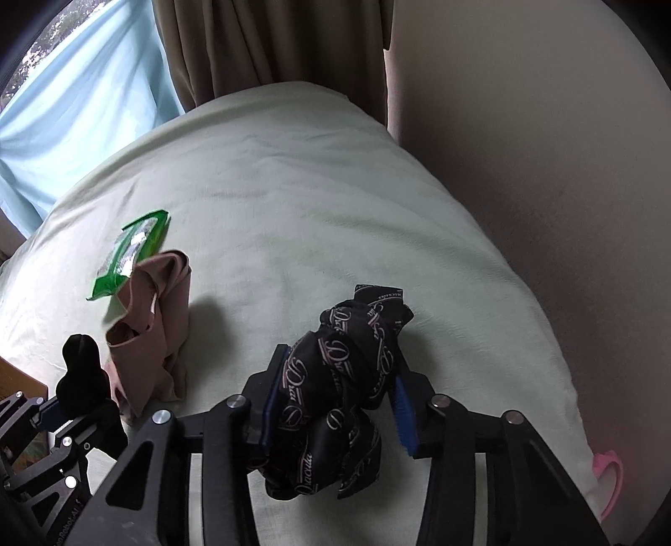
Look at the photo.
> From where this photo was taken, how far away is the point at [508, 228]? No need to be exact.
approx. 13 in
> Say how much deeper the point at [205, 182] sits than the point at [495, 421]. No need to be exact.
approx. 8 in
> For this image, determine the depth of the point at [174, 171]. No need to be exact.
approx. 12 in
